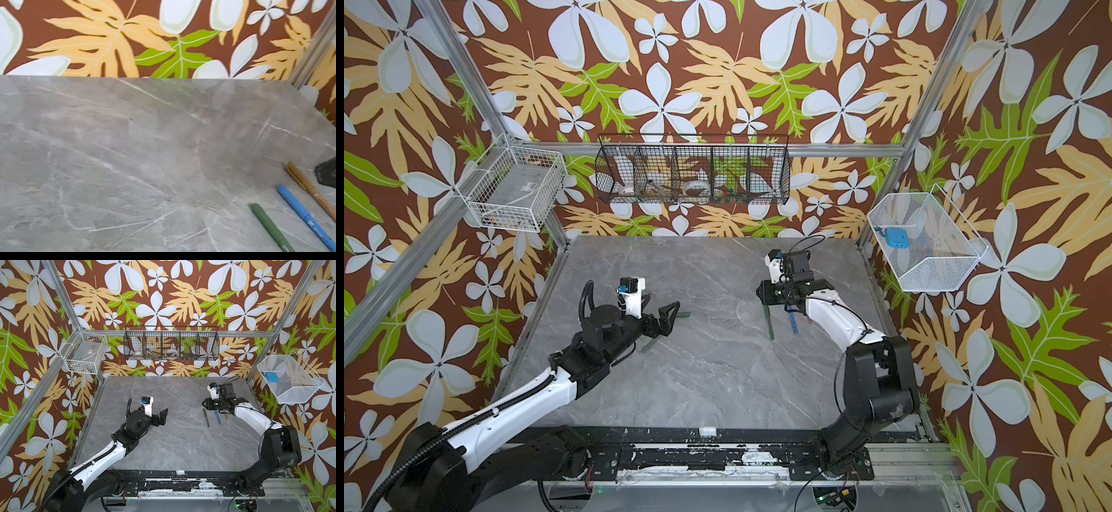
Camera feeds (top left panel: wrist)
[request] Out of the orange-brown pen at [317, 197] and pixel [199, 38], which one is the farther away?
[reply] Pixel [199, 38]
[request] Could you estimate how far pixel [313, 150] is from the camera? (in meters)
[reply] Approximately 0.619 m
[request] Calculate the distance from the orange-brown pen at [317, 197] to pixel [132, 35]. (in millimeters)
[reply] Approximately 413 mm
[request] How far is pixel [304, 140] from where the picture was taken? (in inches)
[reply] Approximately 25.0 in
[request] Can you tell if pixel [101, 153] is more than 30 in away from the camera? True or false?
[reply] False
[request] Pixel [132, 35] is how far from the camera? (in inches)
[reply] Approximately 22.1 in
